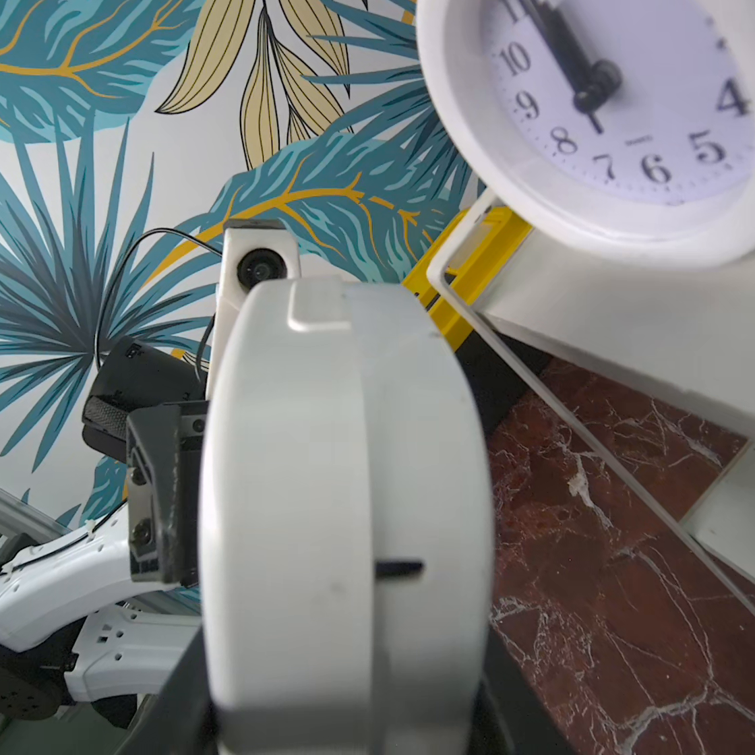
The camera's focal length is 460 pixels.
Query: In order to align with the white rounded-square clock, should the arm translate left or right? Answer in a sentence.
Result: For the white rounded-square clock, it's right.
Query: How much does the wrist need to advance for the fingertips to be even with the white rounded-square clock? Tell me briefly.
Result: 42 millimetres in the pointing direction.
